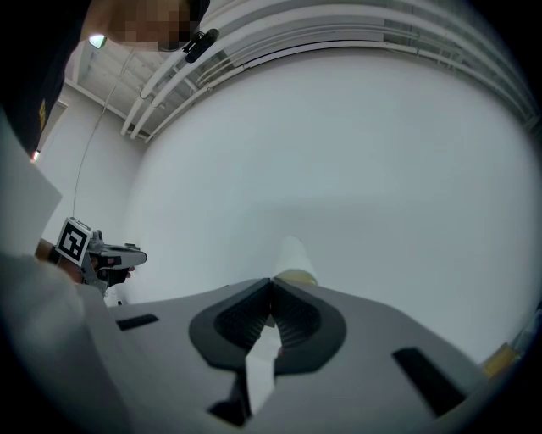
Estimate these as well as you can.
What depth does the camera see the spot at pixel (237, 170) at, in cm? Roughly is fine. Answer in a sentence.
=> The depth is 45 cm.
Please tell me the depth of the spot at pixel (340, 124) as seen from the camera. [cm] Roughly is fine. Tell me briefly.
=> 34 cm or so.
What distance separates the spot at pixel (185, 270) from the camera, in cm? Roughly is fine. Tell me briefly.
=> 46 cm from the camera.
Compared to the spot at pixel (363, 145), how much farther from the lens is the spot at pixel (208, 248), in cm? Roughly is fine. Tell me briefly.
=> 12 cm, approximately.
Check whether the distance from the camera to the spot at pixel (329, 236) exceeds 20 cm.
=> yes
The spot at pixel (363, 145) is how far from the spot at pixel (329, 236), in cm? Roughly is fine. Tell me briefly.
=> About 29 cm, straight-line.
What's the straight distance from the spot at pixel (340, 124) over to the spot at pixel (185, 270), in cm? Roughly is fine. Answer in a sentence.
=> It comes to 82 cm.
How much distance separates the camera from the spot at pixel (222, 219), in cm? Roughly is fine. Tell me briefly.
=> About 43 cm from the camera.
